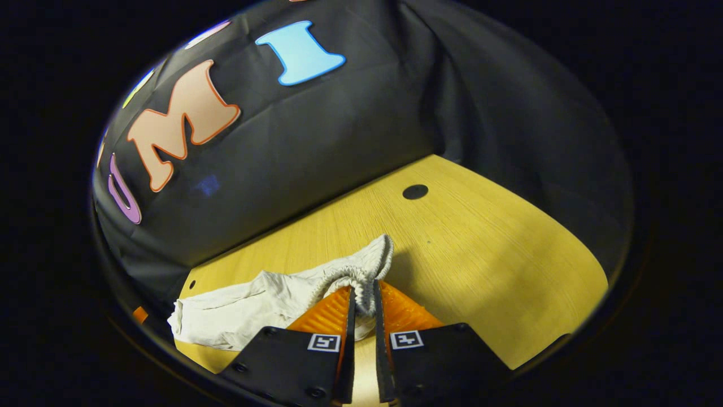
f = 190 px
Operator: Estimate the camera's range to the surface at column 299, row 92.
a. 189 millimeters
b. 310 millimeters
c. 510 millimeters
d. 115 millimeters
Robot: b. 310 millimeters
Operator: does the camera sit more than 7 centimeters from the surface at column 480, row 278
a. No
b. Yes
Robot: b. Yes
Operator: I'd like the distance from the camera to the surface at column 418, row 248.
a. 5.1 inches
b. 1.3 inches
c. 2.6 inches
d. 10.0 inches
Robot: d. 10.0 inches
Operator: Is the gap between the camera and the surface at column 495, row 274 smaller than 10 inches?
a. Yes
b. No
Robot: a. Yes
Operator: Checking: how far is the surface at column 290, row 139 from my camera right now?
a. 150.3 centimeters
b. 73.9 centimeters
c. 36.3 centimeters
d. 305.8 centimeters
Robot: c. 36.3 centimeters
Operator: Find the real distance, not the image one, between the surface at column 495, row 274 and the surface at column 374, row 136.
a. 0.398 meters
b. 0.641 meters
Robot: a. 0.398 meters
